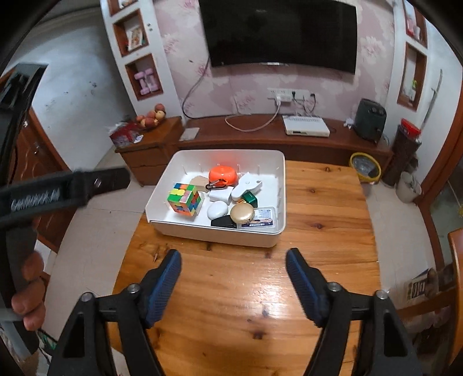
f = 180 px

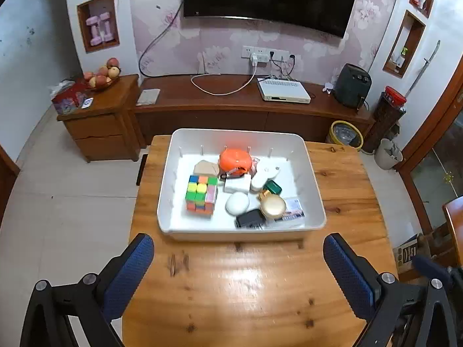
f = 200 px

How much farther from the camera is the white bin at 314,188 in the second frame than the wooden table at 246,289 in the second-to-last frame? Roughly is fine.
7 cm
